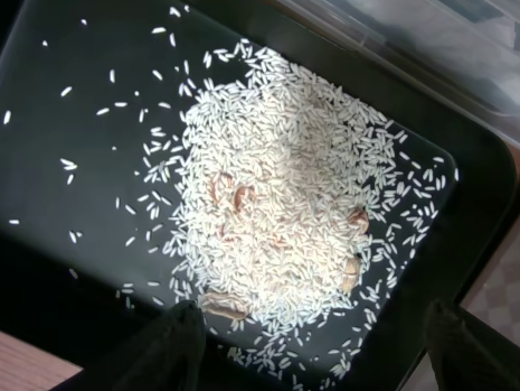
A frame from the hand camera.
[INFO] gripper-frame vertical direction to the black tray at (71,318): Down.
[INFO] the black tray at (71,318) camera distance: 0.19 meters.
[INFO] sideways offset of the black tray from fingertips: Left: 0.12 meters.
